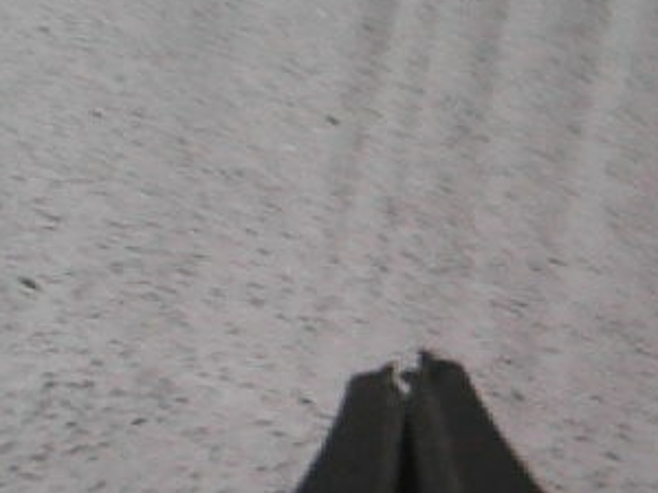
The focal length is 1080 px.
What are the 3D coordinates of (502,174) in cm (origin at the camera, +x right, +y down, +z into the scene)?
(5.6, -2.3, 34.8)

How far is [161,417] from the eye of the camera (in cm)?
24.4

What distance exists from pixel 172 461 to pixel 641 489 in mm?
99

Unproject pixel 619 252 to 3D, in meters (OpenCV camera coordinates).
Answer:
(0.085, 0.002, 0.314)

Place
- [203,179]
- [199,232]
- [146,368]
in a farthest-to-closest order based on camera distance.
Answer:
[203,179], [199,232], [146,368]

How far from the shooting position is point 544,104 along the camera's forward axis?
1.300ft

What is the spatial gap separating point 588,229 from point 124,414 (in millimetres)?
151

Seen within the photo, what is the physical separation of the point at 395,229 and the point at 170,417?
0.10 meters

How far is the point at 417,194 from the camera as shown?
0.33m

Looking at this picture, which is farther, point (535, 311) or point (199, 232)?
point (199, 232)

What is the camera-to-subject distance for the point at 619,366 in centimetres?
26.9

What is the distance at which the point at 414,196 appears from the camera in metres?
0.33

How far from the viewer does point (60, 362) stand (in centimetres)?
25.7

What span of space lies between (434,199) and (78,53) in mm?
155

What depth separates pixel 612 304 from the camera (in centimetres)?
29.1

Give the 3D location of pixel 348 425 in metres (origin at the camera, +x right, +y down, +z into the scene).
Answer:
(0.002, 0.016, 0.100)

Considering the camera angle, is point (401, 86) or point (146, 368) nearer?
point (146, 368)

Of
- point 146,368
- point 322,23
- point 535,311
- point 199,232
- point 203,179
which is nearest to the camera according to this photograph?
point 146,368

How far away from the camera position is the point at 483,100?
0.40 m

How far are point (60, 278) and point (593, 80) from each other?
0.753 feet

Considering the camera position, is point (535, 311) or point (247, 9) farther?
point (247, 9)

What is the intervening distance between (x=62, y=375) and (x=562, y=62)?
0.842 ft

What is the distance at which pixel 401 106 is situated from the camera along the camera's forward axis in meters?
0.39
